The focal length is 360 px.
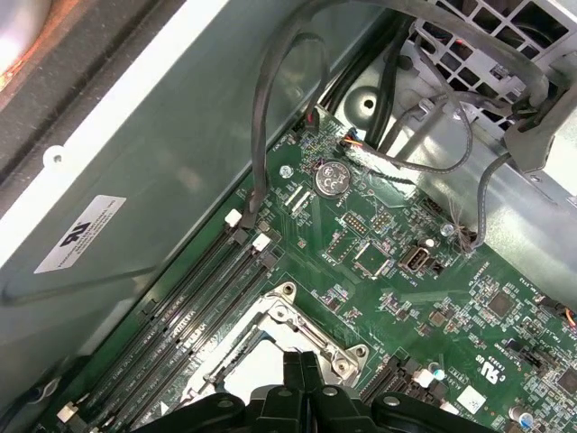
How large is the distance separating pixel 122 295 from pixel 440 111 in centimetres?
21.9

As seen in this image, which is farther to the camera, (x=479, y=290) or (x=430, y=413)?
(x=479, y=290)

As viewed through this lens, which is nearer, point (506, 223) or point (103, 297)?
point (103, 297)

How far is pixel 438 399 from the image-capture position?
0.191 metres

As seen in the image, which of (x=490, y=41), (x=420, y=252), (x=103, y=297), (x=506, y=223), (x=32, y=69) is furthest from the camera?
(x=506, y=223)

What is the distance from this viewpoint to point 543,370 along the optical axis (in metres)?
0.200

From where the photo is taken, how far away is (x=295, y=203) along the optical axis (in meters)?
0.213

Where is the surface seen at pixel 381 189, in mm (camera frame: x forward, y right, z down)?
(212, 55, -18)

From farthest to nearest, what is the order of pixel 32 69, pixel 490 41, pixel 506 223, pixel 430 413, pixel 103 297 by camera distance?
pixel 506 223 > pixel 103 297 > pixel 490 41 > pixel 430 413 > pixel 32 69

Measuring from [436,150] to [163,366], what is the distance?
0.215 metres

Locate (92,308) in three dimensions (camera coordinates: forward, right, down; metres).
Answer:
(0.169, -0.094, 0.042)

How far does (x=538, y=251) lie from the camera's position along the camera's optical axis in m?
0.220

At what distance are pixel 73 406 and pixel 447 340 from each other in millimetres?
217

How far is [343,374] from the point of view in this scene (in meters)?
0.202

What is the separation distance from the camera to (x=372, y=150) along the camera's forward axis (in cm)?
19.5

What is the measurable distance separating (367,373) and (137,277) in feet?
0.461

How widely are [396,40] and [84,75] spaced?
21.2 cm

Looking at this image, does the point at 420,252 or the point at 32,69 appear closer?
the point at 32,69

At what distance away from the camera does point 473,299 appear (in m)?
0.208

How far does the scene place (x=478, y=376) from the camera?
0.206 m

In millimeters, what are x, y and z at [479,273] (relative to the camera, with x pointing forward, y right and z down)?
(208, 112, 31)

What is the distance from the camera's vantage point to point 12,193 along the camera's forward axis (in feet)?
0.215

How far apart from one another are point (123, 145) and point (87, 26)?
33 millimetres
